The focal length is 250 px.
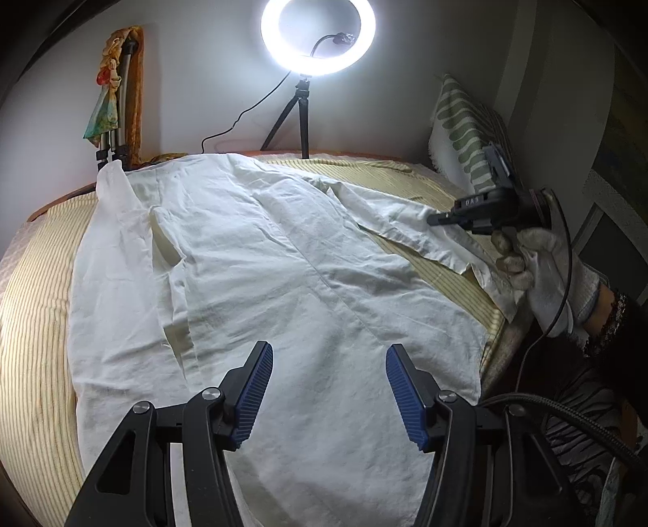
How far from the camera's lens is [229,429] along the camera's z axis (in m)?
0.065

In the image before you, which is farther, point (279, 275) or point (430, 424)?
point (279, 275)

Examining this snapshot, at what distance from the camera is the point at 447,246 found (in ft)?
1.074

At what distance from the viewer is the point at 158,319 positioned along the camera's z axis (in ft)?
0.474

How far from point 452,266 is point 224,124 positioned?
54.4cm

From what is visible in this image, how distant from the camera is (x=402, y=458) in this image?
0.123m

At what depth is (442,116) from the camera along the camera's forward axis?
677 millimetres

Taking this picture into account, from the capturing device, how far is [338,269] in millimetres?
237

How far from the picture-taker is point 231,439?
2.43 inches

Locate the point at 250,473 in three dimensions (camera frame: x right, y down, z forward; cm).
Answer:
(-4.1, 10.4, 9.9)

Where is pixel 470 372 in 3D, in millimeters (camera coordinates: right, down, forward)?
(126, 80, 179)

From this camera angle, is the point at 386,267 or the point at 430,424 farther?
the point at 386,267

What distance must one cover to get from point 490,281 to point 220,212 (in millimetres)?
353

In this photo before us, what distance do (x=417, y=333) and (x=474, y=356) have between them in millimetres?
69

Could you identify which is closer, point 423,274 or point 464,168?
point 423,274

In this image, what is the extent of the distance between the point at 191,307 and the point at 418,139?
0.941 meters

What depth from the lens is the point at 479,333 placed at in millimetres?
218

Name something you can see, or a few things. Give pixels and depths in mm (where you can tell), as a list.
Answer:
- white long-sleeved shirt [259, 259]: 230 mm
- sleeve [405, 219]: 353 mm
- lit ring light [317, 37]
- green patterned pillow [466, 129]: 644 mm
- yellow striped sheet [37, 308]
